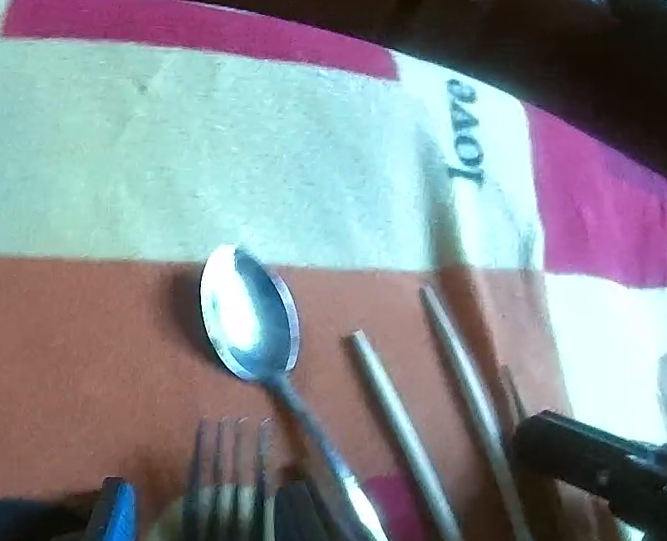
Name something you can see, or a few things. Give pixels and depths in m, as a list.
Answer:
- checked blanket [84, 165]: 0.153 m

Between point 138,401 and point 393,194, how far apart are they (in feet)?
0.421

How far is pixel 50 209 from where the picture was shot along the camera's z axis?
146 mm

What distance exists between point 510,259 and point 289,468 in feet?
0.486

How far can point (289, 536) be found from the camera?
92 millimetres

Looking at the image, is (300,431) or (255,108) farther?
(255,108)

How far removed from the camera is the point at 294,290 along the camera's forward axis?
17.4 cm

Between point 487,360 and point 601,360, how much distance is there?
0.297 feet

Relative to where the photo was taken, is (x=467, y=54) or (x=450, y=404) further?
(x=467, y=54)

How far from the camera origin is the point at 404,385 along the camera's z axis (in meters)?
0.171

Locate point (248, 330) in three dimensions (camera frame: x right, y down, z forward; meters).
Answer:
(-0.025, 0.018, 0.151)

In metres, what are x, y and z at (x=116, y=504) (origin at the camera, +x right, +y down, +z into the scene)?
(-0.044, 0.048, 0.092)

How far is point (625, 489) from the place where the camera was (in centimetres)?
13.4

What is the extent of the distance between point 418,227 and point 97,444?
0.147 meters

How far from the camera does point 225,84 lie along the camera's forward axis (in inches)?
7.10

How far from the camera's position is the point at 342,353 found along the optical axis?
16.8 centimetres

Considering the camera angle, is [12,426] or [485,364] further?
[485,364]

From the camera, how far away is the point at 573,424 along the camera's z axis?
0.170 metres
